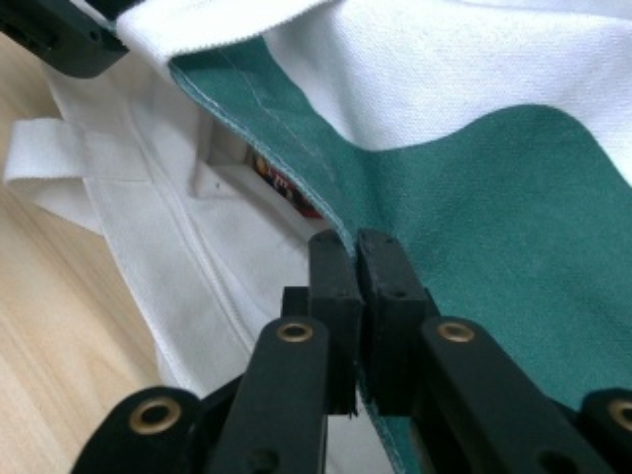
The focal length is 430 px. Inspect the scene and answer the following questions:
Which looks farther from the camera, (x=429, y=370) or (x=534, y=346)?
(x=534, y=346)

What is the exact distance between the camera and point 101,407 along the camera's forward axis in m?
0.15

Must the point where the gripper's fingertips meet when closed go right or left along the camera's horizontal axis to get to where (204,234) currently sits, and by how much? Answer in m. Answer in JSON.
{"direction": "left", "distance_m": 0.051}

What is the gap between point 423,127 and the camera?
167 millimetres

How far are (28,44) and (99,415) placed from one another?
0.13 metres

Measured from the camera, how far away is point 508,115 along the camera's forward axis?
0.18m

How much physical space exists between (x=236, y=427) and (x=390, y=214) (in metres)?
0.12

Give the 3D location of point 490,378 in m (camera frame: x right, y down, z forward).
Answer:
(0.025, 0.020, 0.061)

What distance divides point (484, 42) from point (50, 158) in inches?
6.81

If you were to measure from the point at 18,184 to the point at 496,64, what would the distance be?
19.2 cm

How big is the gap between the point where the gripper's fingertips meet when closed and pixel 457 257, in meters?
0.07

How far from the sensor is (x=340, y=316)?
77 mm

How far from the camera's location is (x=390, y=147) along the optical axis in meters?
0.17

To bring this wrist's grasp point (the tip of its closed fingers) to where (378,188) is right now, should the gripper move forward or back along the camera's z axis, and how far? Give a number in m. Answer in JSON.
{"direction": "forward", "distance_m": 0.053}

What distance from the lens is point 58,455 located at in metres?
0.14

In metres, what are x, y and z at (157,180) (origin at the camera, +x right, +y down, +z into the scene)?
(-0.066, -0.023, 0.177)

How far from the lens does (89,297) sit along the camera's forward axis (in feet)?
0.56

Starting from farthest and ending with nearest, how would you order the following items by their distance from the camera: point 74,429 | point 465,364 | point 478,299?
point 478,299
point 74,429
point 465,364

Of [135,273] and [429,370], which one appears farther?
[135,273]

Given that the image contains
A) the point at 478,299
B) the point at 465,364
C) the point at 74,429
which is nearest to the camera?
the point at 465,364

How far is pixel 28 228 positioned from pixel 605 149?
250mm

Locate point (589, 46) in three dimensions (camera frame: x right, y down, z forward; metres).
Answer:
(0.111, -0.078, 0.174)

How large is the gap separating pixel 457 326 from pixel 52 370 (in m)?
0.15

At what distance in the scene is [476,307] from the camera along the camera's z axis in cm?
16.6

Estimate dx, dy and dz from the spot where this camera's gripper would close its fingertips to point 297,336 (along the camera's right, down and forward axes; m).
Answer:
(-0.011, 0.010, -0.041)

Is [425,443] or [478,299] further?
[478,299]

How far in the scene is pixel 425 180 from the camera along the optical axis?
0.546 feet
